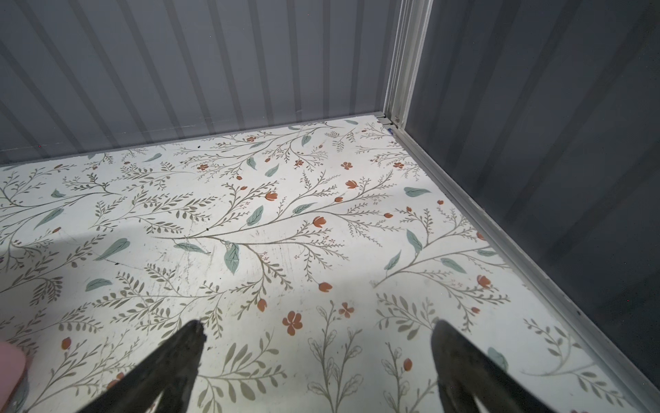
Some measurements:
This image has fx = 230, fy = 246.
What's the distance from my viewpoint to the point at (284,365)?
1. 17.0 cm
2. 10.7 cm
1. 17.0 cm

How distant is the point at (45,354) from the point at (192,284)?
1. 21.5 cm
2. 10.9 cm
2. 10.9 cm

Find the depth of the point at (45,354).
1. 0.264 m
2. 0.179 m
2. 0.179 m

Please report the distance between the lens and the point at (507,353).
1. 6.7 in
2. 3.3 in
1. 6.7 in

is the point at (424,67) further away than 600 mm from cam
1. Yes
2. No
2. No

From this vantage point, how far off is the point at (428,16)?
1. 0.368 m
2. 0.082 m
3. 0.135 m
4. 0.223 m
1. 0.368 m

